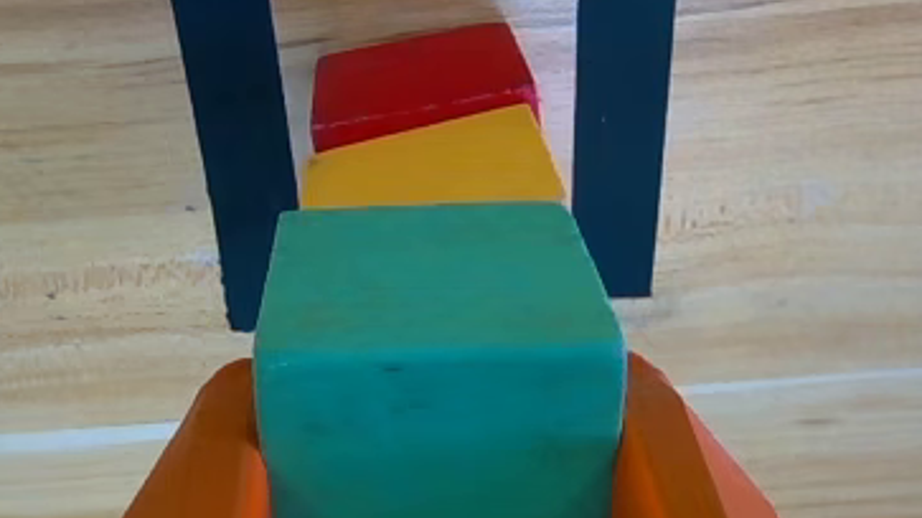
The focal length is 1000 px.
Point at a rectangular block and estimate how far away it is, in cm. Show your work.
Position in the image: (438, 341)
Edge pixels: (261, 416), (621, 408)
Apparent span = √((621 - 261)² + (416 - 408)²) = 360 px
Physical span ≈ 3.9 cm
Depth = focal length · physical span / apparent span = 1000 · 3.9 / 360 = 10.8 cm
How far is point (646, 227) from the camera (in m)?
0.230
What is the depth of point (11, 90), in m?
0.212
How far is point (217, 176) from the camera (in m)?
0.223
